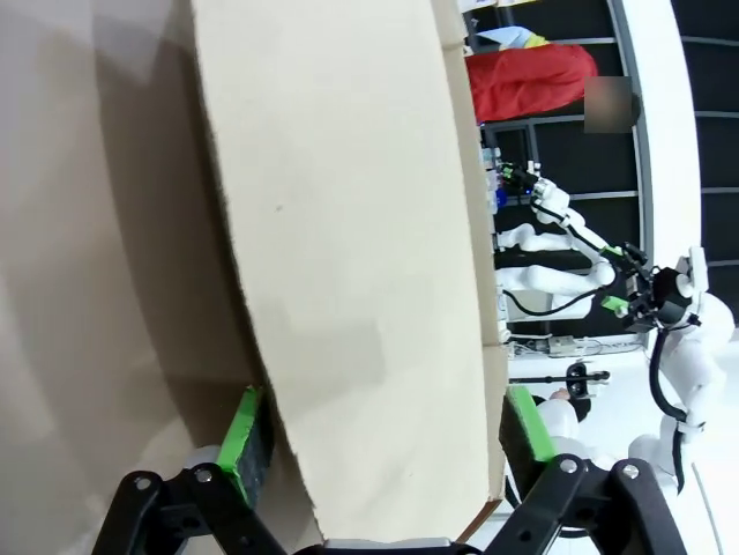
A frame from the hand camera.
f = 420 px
[INFO] distant one of the spot at <666, 451>, the spot at <228, 375>: the spot at <666, 451>
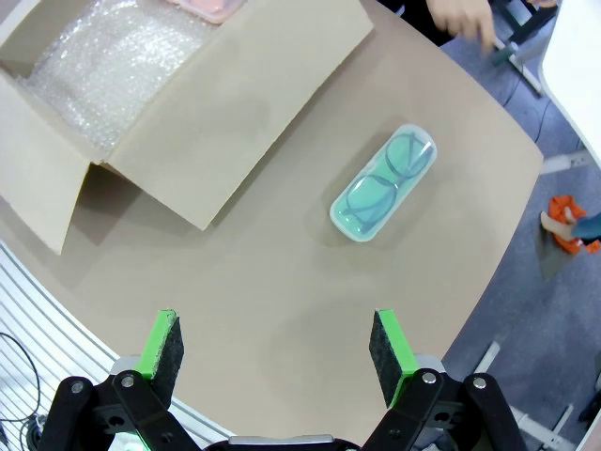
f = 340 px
[INFO] distant one of the spot at <212, 326>, the spot at <493, 186>: the spot at <493, 186>
